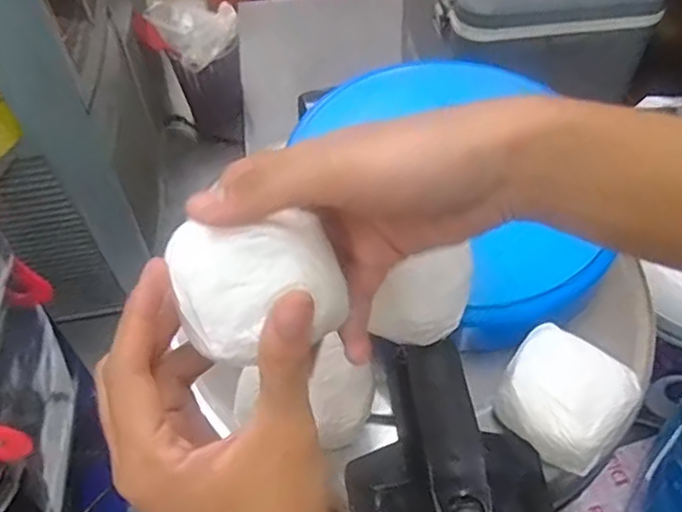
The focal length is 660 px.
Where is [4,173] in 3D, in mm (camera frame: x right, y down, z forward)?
(-356, -88, 709)

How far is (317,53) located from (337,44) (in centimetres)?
4.6

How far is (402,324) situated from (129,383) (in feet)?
0.576

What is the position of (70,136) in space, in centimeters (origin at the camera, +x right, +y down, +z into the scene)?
(-28.5, -12.6, 70.5)

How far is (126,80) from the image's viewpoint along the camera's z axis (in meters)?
0.890

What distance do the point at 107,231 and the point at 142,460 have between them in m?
0.573

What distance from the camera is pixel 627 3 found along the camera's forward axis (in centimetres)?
74.5

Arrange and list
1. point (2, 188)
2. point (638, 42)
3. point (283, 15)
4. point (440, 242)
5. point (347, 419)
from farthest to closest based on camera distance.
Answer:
point (283, 15) → point (638, 42) → point (2, 188) → point (347, 419) → point (440, 242)

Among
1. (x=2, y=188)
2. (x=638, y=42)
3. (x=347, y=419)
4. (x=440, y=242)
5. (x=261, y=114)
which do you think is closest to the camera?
(x=440, y=242)

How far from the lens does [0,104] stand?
62.9 centimetres

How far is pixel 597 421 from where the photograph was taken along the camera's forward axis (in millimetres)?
375

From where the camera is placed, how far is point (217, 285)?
28.6 centimetres

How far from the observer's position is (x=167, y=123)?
112.8 cm

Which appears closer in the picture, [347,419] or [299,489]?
[299,489]

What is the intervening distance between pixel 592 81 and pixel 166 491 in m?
0.708

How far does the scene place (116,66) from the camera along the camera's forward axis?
0.842 m

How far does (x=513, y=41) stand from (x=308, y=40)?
2.355ft

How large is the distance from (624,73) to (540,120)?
2.036 ft

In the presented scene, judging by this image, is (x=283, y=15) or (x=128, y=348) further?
(x=283, y=15)

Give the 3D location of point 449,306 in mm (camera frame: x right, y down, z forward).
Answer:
(66, 30, 401)

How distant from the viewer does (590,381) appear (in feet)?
1.279

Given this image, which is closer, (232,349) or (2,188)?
(232,349)

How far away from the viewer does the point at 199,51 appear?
1.073m
